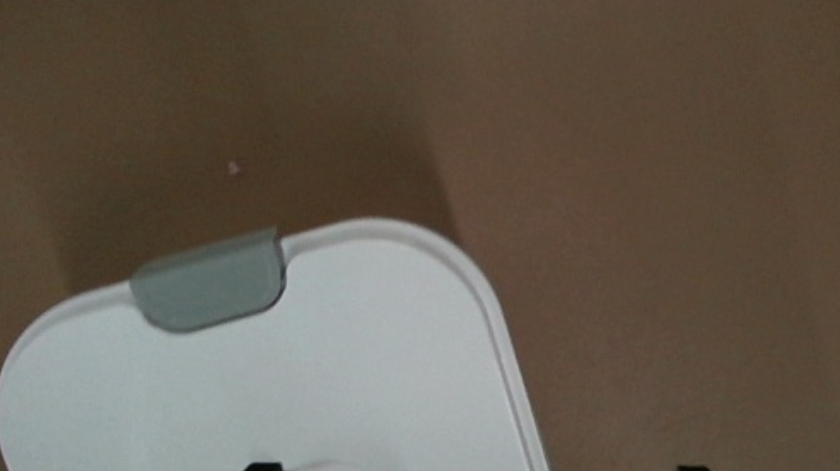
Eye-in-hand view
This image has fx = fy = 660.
The camera is separated from the lid by 12 in.
End to end, the grey clip spans about 3 in.
distance from the lid at (364,345) to the grey clip at (209,280) is roughly 3 in
The camera depth at the grey clip is 11 in.
